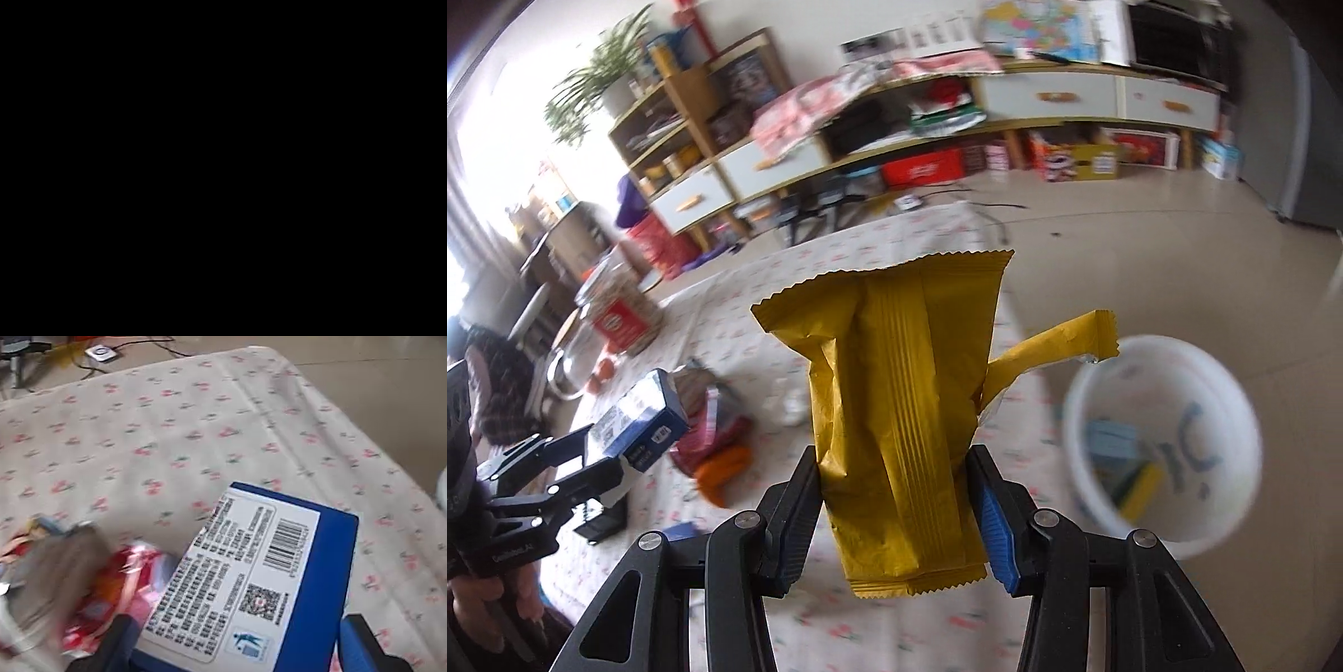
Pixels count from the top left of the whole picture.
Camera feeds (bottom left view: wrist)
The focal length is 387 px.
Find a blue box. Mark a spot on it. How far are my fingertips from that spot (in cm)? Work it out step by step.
Where the fingertips would meet: pixel (236, 625), depth: about 13.1 cm
Blue box: pixel (247, 608), depth: about 11.0 cm
Ahead = object depth - fingertip depth = 11.0 - 13.1 = -2.1 cm
Right of the fingertips: about 0.3 cm
Down from the fingertips: about -1.1 cm
Straight-line distance = sqrt(ahead^2 + right^2 + down^2) = sqrt((-2.1)^2 + 0.3^2 + (-1.1)^2) = 2.4 cm
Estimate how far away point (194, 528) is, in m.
0.287
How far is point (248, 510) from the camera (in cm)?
13.9
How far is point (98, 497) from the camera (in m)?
0.295
